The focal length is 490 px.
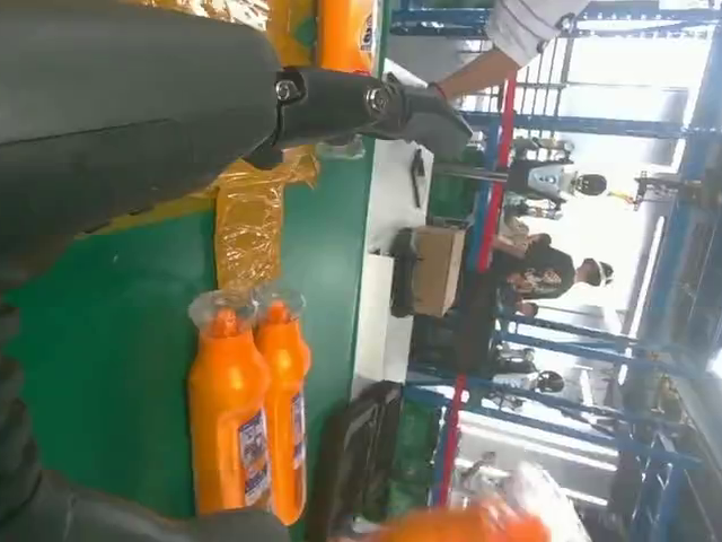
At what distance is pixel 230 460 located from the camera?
1.446ft

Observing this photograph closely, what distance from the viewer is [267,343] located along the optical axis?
505mm

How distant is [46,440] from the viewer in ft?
1.05

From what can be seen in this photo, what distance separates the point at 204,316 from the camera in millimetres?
430

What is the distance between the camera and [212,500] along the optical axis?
1.460 feet

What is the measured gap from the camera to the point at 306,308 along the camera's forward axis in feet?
2.17

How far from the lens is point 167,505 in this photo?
44.9 centimetres

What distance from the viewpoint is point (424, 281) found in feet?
3.61
